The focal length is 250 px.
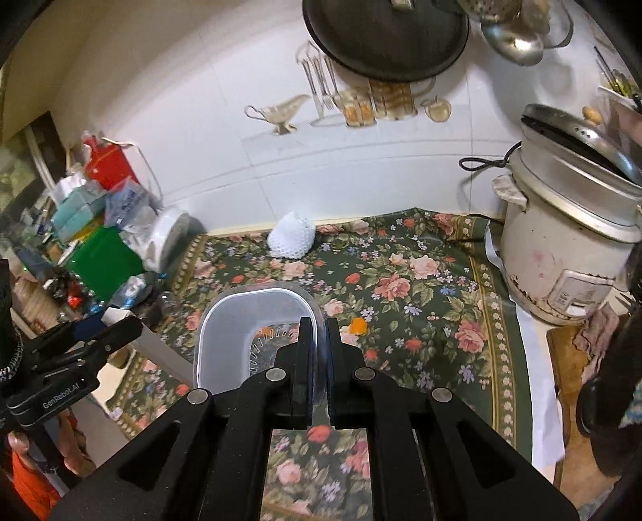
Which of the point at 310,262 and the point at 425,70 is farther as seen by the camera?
the point at 310,262

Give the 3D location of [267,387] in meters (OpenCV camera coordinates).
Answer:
(-0.015, 0.039, 0.070)

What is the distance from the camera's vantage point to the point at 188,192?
22.03 inches

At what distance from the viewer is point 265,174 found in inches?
18.75

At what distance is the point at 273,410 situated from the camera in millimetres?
65

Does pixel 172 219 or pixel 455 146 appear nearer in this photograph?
pixel 455 146

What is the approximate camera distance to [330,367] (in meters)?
0.08

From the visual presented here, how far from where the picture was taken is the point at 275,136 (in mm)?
412

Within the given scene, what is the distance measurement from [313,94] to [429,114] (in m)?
0.19

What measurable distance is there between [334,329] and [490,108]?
0.42 m

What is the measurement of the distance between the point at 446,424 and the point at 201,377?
4.36 inches

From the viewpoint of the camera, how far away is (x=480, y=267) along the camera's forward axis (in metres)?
0.36

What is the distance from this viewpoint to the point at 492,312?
0.30 m

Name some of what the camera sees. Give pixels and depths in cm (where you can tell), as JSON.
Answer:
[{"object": "white foam net", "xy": [291, 237]}, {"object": "small orange scrap", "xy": [358, 326], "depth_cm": 36.1}, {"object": "clear plastic container", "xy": [241, 333]}, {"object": "tabletop", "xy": [538, 361]}, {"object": "rice cooker", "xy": [562, 249]}]

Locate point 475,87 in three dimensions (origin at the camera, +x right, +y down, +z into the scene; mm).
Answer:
(252, -277, 247)

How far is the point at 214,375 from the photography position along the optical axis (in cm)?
11.4

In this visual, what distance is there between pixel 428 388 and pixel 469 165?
36.6 cm

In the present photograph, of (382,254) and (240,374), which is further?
(382,254)
